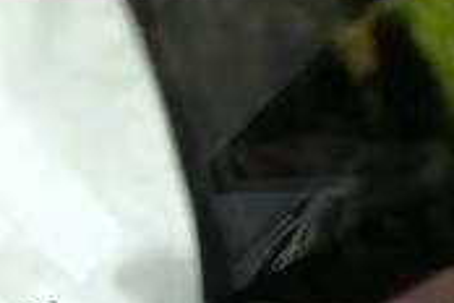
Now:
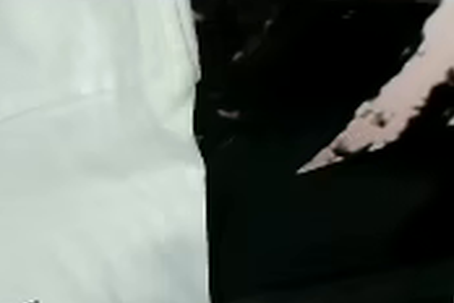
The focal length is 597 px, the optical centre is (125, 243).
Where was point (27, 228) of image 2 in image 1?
out of view
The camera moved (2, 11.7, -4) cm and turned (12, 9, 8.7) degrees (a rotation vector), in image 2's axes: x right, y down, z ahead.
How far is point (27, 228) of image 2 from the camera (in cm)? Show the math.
In image 1: out of view, so can't triangulate
Depth ~ 26.1 cm
